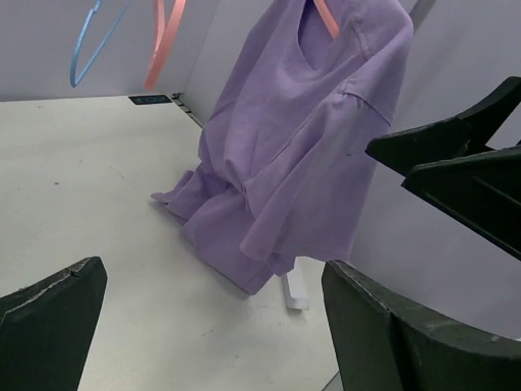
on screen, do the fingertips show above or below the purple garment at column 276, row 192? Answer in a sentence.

The fingertips appear below the purple garment at column 276, row 192 in the frame.

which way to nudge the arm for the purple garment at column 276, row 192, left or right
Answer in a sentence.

The purple garment at column 276, row 192 lies to the gripper's right.

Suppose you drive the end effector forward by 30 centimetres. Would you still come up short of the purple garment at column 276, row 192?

no

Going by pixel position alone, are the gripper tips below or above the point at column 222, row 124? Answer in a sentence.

In the 2D image, the gripper tips are below the point at column 222, row 124.

